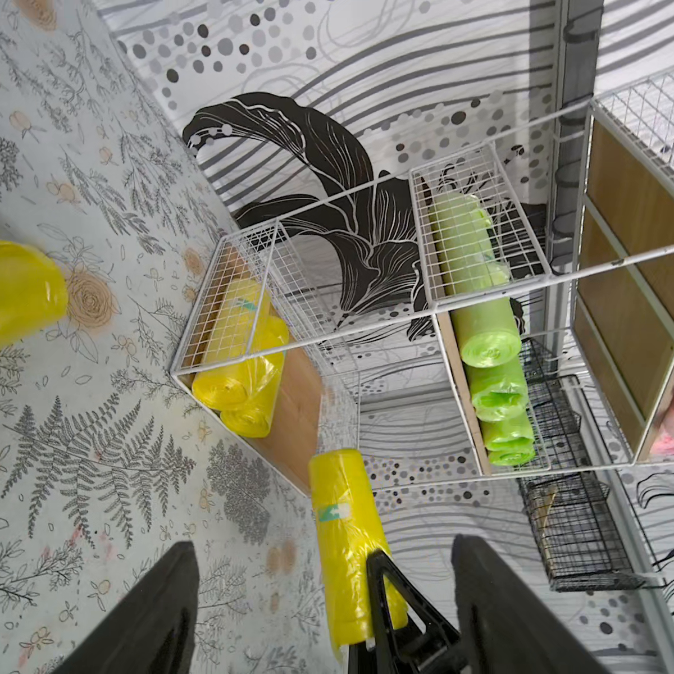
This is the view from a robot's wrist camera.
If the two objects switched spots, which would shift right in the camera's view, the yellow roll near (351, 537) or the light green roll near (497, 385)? the yellow roll
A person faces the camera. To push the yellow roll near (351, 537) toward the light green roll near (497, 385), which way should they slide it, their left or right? left
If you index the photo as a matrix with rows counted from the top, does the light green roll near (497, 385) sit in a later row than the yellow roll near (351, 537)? no
